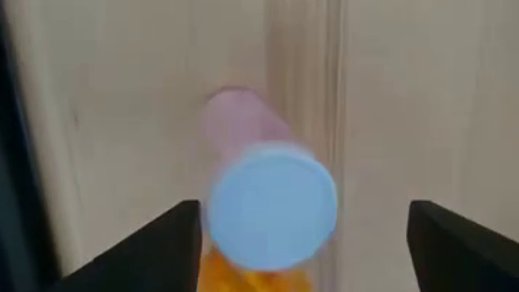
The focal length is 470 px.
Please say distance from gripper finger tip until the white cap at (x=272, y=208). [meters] 0.020 meters
